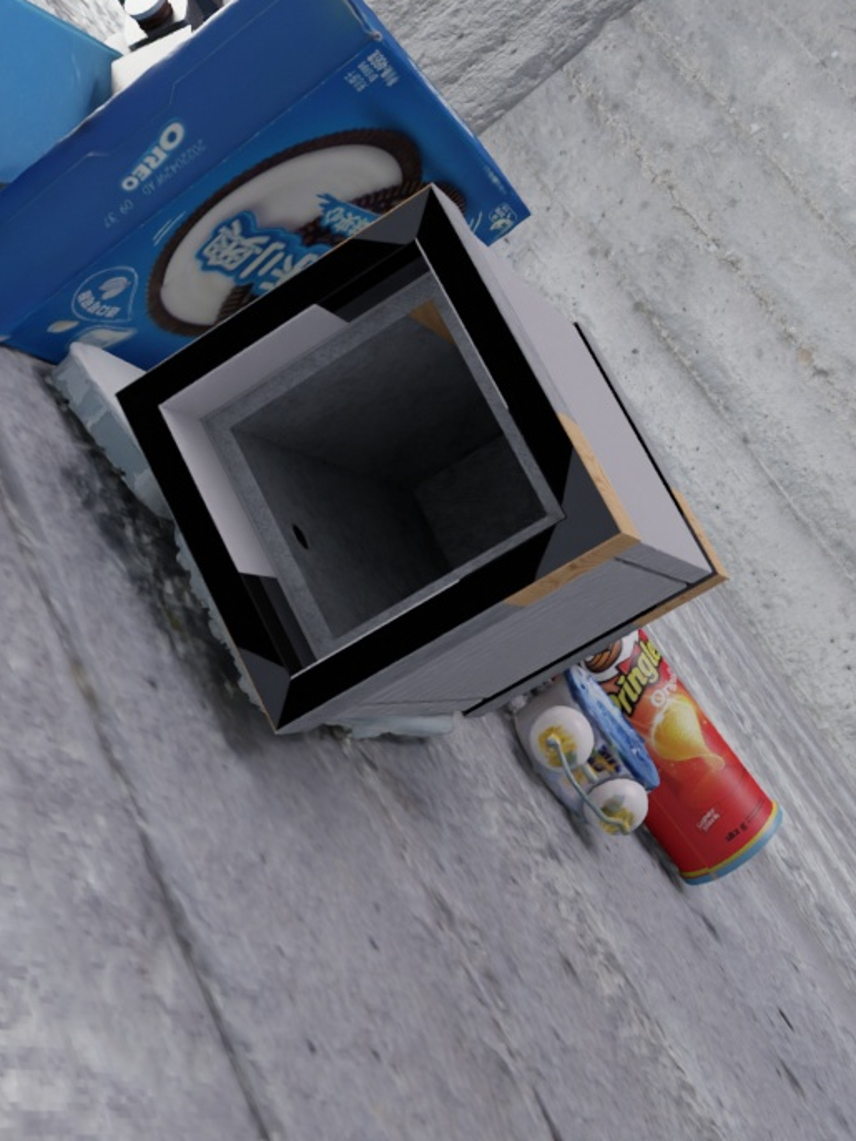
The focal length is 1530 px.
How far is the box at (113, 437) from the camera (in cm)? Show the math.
Edge pixels: (69, 345), (422, 738)
Physical size ≈ 23.6 cm
Apparent size = √((422 - 69)² + (738 - 345)²) = 528 px
Distance from the camera = focal length × physical size / apparent size = 1530 × 23.6 / 528 = 68.4 cm
